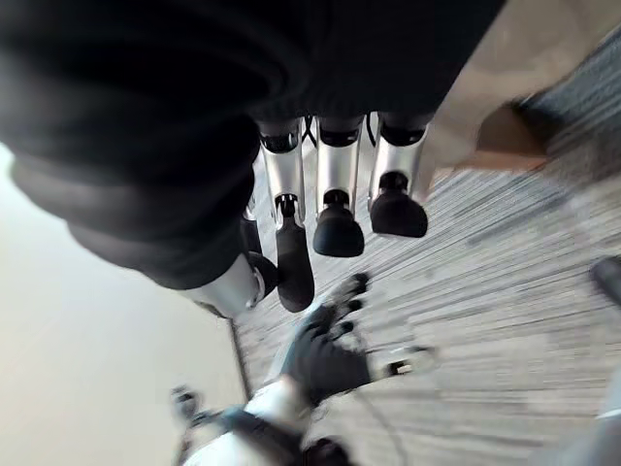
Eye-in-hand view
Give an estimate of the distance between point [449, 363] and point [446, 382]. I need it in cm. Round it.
Roughly 5 cm
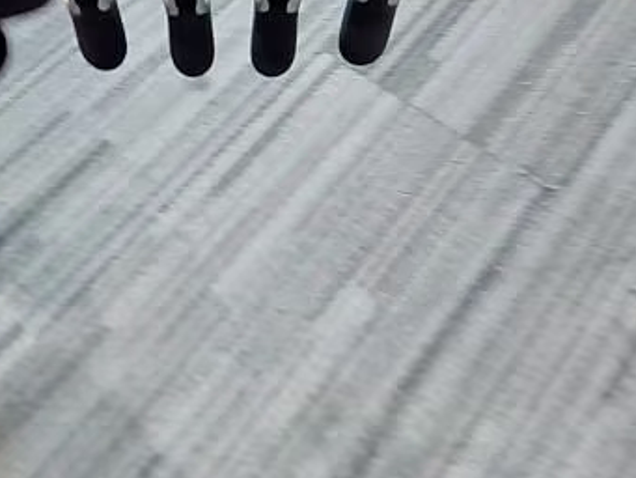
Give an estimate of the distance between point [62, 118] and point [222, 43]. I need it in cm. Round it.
Roughly 23 cm
